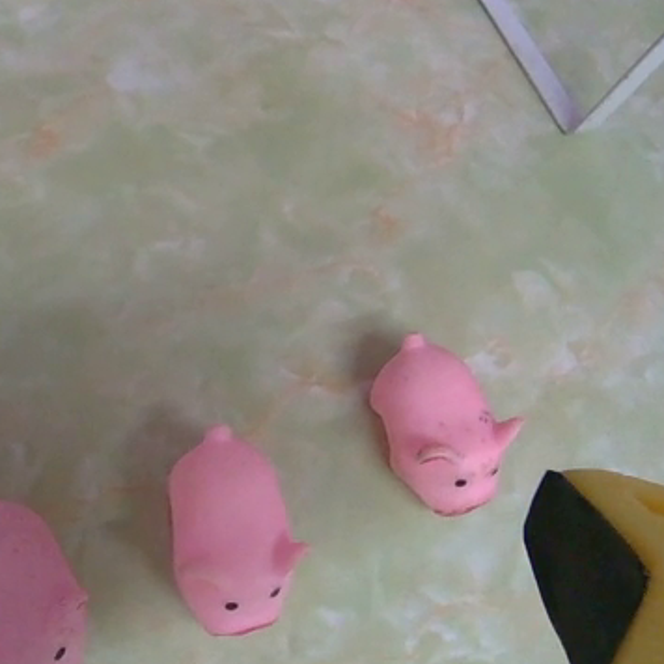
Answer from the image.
How far ahead, along the approach direction, is the pink pig near x=446, y=442 from the gripper fingers in centimetres? Just the number.
Answer:
7.7
Quick one: is the pink pig near x=446, y=442 leftward of the tool tip? Write 1 for yes and 0 for no.
Answer:
0
